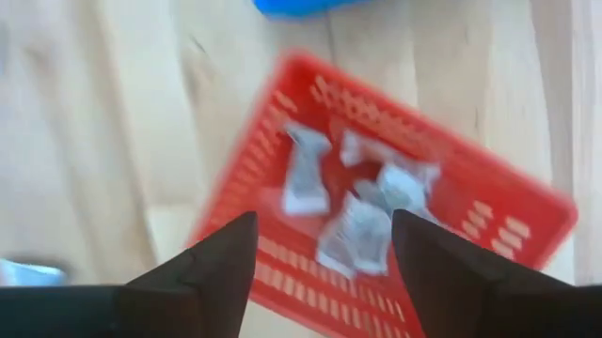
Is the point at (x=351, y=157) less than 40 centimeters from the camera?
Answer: yes
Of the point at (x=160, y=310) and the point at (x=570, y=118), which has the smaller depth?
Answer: The point at (x=160, y=310), I think.
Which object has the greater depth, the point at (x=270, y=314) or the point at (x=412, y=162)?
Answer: I think the point at (x=270, y=314).
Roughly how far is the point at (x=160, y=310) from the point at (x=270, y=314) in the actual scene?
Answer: Around 19.1 centimeters.
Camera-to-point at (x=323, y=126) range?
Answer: The depth is 18.7 centimeters.
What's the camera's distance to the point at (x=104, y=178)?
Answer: It's roughly 20.4 centimeters from the lens.
